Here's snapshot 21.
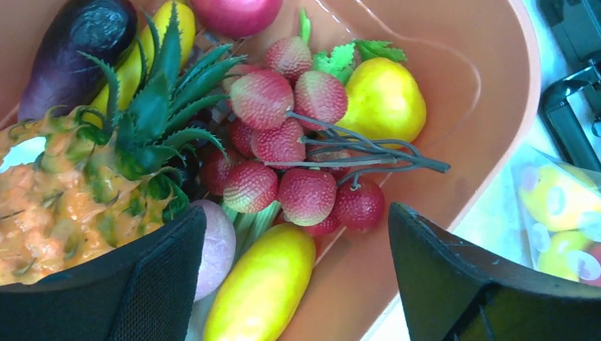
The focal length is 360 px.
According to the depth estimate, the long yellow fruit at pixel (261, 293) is 23.9 cm from the camera.
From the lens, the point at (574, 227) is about 32.6 cm away.
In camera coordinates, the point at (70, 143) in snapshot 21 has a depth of 16.3 cm.
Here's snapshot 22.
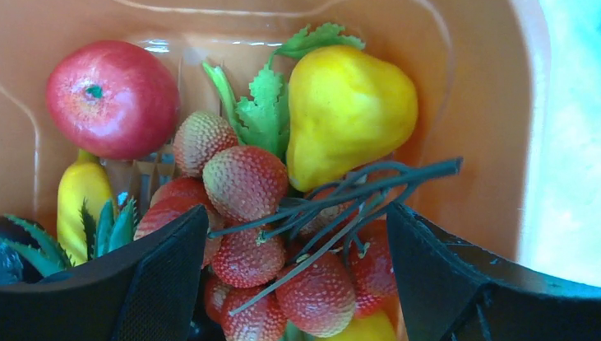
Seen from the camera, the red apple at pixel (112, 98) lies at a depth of 20.0 cm.
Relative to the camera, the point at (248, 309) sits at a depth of 18.2 cm.
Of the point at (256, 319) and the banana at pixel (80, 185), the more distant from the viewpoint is the banana at pixel (80, 185).
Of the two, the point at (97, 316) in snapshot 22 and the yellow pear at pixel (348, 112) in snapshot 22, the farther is the yellow pear at pixel (348, 112) in snapshot 22.
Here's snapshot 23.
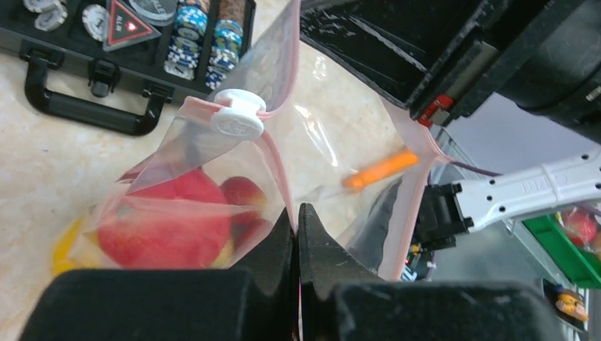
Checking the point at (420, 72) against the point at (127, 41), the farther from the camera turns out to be the point at (127, 41).
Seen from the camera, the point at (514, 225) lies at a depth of 79.4 cm.
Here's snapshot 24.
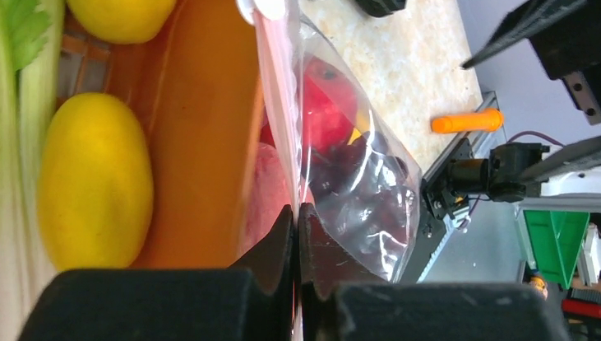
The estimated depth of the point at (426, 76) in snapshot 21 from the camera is 29.0 cm.
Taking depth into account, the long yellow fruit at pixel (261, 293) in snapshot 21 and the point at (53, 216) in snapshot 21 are 13.5 cm apart.
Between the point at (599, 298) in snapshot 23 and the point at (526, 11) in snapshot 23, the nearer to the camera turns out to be the point at (526, 11) in snapshot 23.
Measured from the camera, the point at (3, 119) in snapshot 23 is 37.1 cm away.
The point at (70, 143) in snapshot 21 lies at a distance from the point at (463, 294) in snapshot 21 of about 17.0 cm.
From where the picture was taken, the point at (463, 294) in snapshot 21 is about 8.1 cm away.
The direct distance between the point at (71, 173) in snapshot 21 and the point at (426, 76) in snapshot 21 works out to 25.7 cm.
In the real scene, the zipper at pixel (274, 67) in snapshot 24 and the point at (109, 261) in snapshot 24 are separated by 12.3 cm, point to point.
